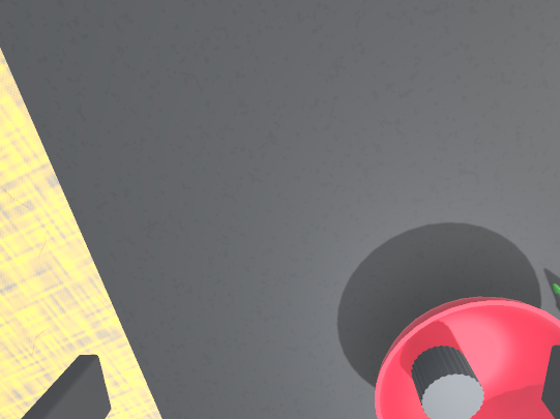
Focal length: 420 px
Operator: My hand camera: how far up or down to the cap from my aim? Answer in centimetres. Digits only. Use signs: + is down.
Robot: 10.7
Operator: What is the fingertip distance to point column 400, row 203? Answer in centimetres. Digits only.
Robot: 16.9
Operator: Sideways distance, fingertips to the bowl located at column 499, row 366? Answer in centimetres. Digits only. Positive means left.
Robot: -12.5
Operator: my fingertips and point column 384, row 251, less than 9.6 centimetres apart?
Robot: no
